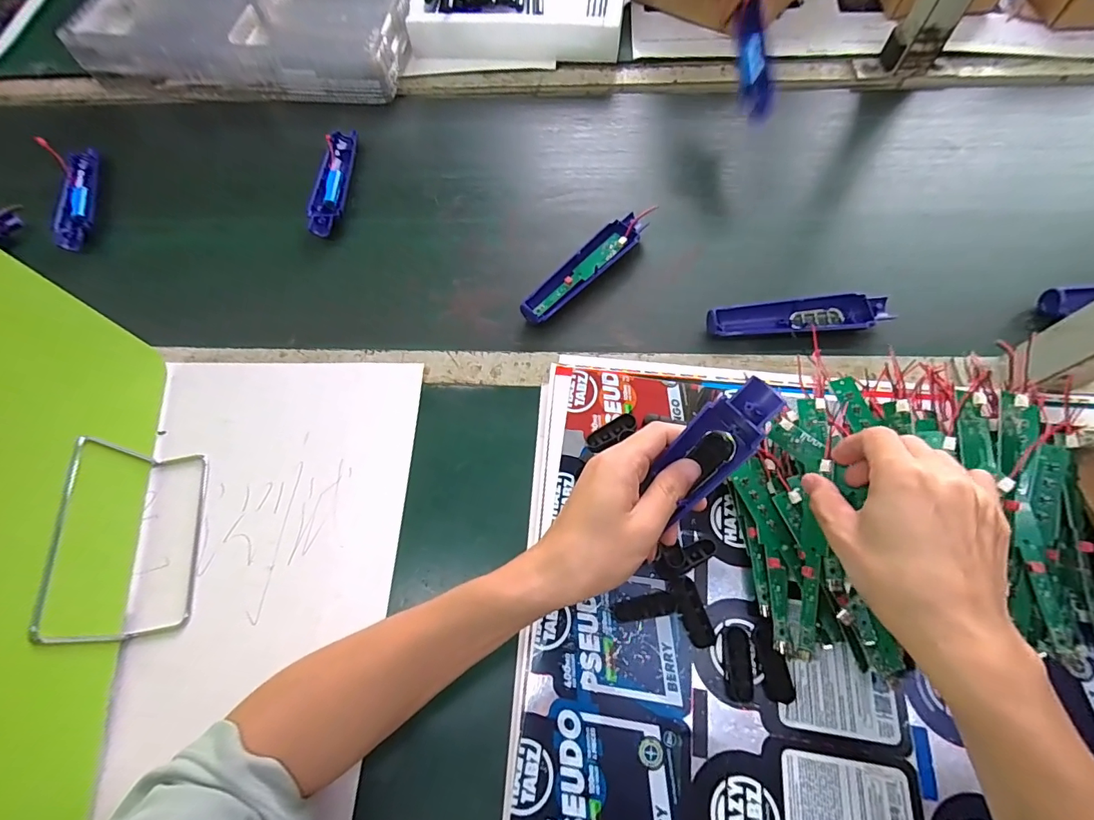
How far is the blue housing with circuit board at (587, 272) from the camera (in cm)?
49.5
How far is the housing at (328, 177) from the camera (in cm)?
56.0
